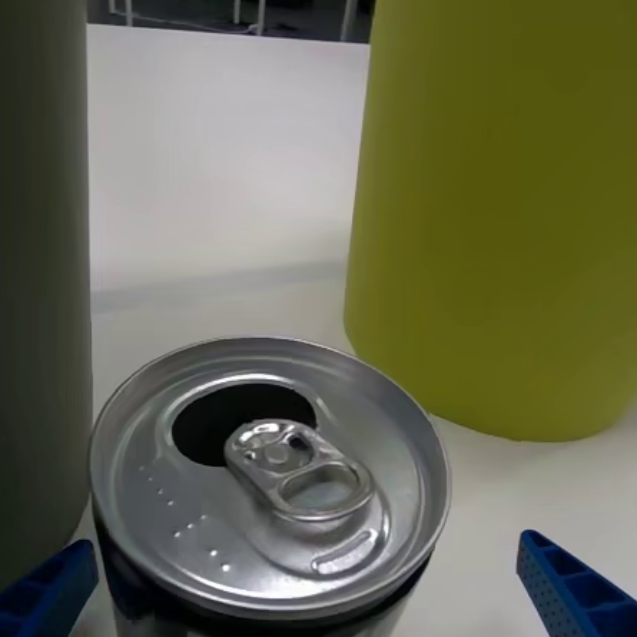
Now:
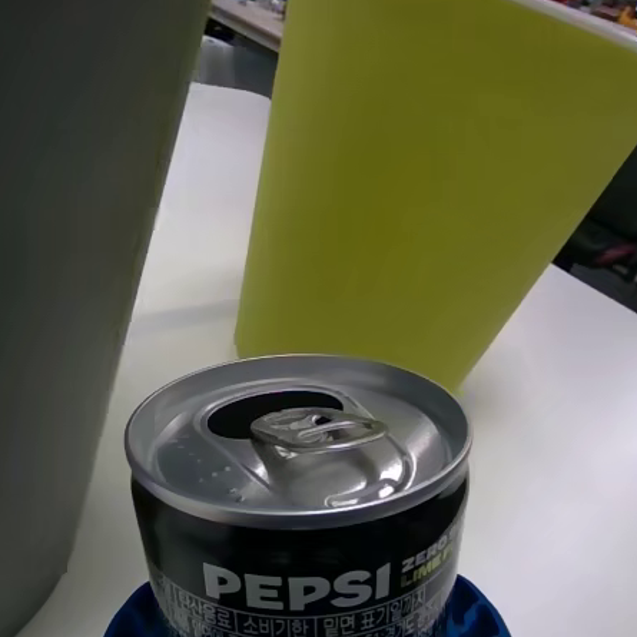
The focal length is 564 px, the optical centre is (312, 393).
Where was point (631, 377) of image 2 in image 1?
out of view
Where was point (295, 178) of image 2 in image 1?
[400, 50]
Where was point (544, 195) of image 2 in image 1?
out of view
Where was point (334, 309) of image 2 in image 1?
[454, 246]
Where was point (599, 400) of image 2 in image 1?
out of view
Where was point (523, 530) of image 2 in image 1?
out of view
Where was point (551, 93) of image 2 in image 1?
out of view
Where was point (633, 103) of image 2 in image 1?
out of view
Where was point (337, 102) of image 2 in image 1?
out of view
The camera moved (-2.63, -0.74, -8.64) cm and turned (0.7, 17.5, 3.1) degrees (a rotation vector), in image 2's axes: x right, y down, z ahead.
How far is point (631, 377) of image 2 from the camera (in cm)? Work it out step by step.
In image 1: out of view, so can't triangulate
Depth: about 54.9 cm
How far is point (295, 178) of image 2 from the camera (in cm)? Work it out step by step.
In image 1: (400, 50)
Lens distortion: small
With the camera's turn undone = (400, 50) rotated by (-0.7, -17.5, -3.1) degrees = (208, 58)
Disparity in y = 58 - 178 = -120 px
Pixels from centre = 58 - 393 = -335 px
Depth = (focal length * move down - pixels from centre * move ahead) / disparity = (564 * (-0.74) - (-335) * (-8.64)) / (-120) = (-417.36 - 2894.4) / (-120) = -3311.76 / (-120) = 27.6 cm
